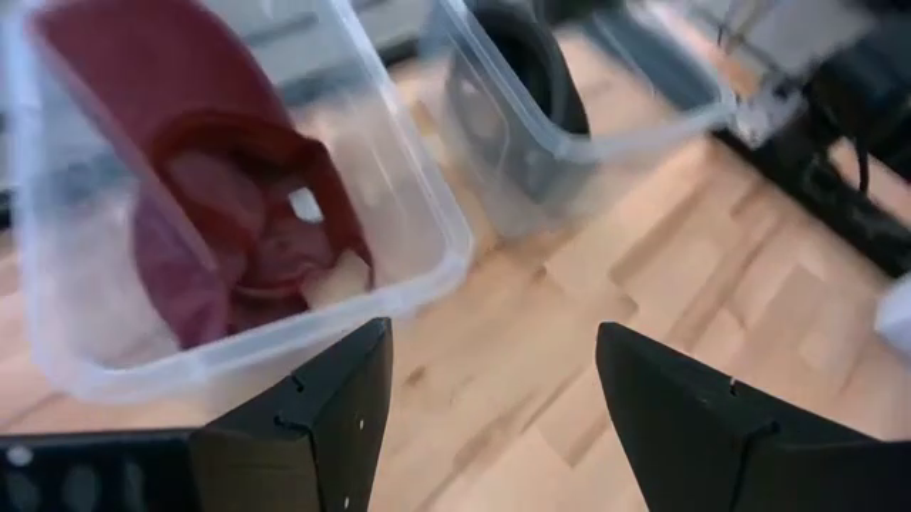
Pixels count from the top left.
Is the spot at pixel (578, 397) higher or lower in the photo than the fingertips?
lower
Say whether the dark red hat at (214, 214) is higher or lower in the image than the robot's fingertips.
higher
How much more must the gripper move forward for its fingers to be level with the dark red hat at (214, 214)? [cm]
21.7 centimeters
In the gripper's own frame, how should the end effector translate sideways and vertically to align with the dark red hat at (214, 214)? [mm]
left 183 millimeters, down 24 millimeters
